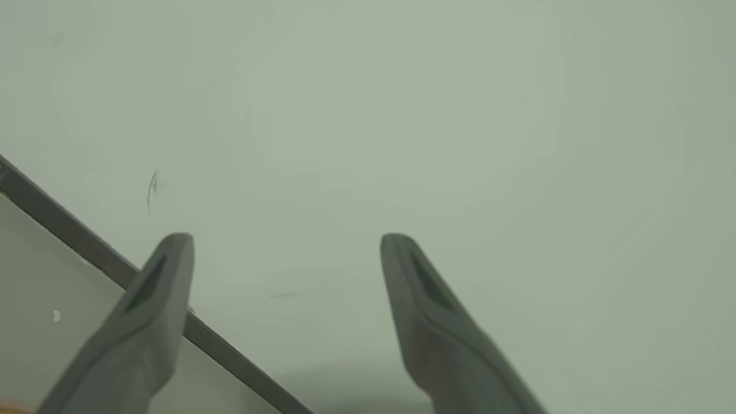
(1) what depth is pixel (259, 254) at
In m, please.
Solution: Around 0.665 meters.
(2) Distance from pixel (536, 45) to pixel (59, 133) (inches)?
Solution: 22.3 inches
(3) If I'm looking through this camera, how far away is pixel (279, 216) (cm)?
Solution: The depth is 63.1 centimeters.
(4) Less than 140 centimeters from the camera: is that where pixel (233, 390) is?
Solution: yes
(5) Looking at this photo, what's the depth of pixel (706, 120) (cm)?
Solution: Its depth is about 59.3 centimeters.
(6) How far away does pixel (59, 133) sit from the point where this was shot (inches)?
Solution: I'd estimate 21.1 inches.
